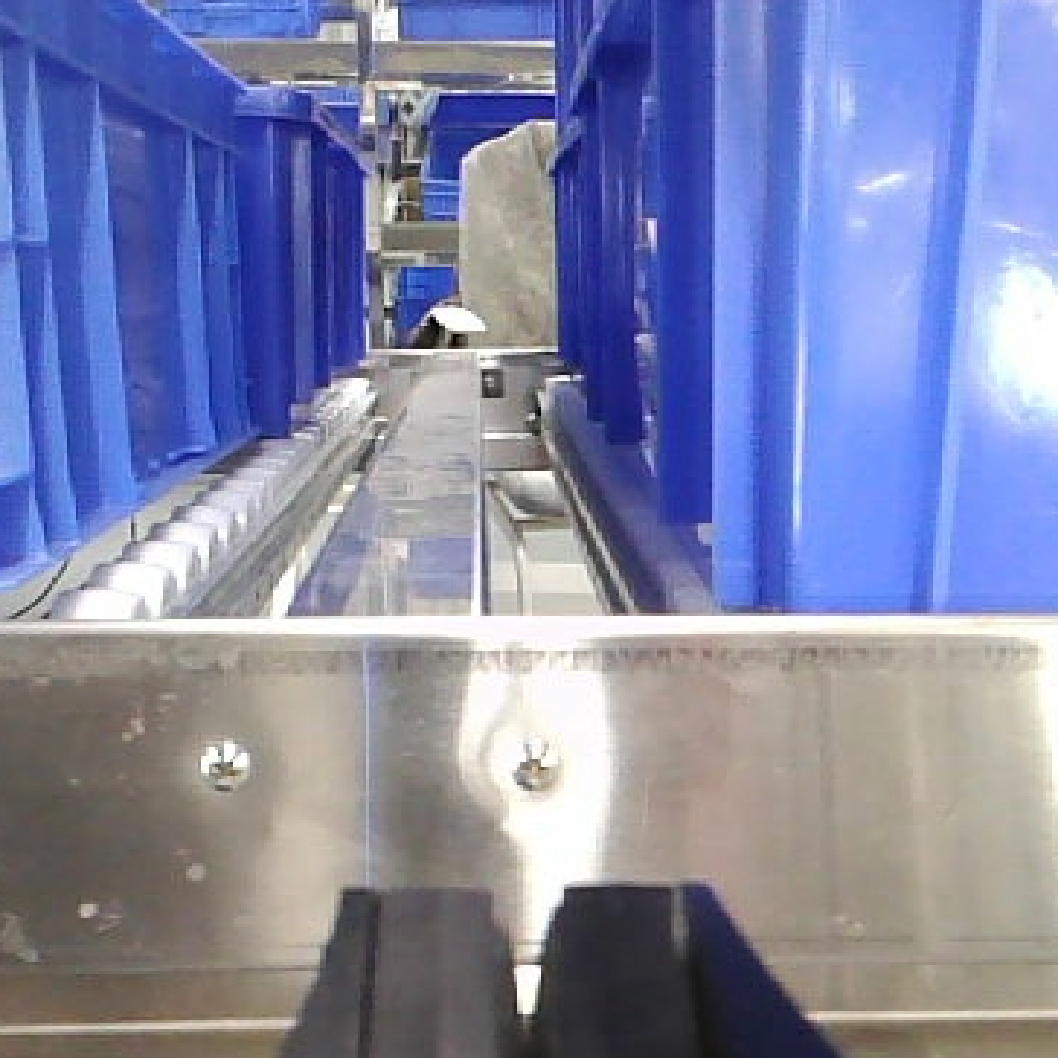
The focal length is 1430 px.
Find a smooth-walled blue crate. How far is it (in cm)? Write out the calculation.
Location: (300, 161)
Endpoints: (303, 94), (303, 399)
Apparent span = 399 - 94 = 305 px
Real span ~ 16.7 cm
Depth = focal length * real span / apparent span = 1430 * 16.7 / 305 = 78.3 cm
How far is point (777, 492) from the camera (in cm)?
28.8
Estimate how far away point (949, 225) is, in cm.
27.0
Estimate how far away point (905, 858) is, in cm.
26.8
